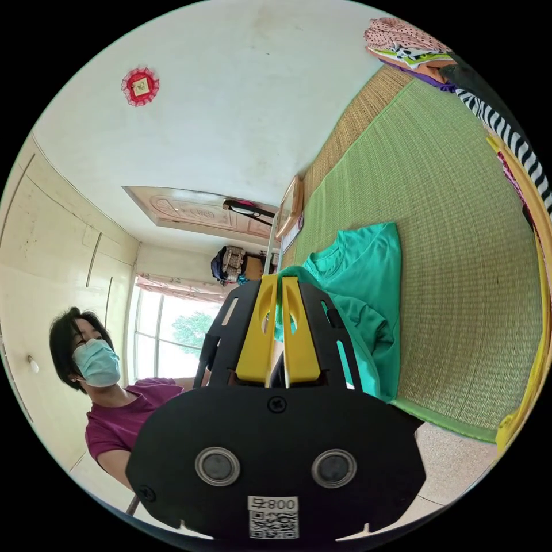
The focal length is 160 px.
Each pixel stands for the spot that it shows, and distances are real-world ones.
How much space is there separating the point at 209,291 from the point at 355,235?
9.021 ft

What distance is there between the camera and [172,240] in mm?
2350

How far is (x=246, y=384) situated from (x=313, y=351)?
0.107 feet

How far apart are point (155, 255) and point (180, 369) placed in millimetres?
2351

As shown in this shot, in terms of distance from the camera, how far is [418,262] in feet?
0.654

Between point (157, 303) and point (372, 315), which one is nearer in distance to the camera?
point (372, 315)

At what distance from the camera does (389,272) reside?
9.75 inches

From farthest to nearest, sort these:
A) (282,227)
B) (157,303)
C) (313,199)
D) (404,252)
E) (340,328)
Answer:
(157,303)
(282,227)
(313,199)
(404,252)
(340,328)

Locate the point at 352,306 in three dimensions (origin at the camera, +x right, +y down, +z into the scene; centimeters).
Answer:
(15.3, 5.4, 31.1)

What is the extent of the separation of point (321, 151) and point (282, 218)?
0.508 meters

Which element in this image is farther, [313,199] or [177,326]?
[177,326]

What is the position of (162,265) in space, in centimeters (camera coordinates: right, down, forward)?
(-218.8, -27.5, 257.2)

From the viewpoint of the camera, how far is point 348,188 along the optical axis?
1.390 ft

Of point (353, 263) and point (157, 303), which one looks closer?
point (353, 263)

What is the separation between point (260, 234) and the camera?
2.034 metres

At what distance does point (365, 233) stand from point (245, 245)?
2.028 m

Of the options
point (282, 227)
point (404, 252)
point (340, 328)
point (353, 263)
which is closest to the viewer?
point (340, 328)

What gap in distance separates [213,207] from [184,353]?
112.00 inches

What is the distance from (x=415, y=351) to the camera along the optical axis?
0.172 m

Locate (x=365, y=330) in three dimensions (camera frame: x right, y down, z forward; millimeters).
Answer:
(160, 92, 262)

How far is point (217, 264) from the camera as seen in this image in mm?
2159

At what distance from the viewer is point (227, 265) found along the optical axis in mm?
2196

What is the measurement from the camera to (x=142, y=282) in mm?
2431
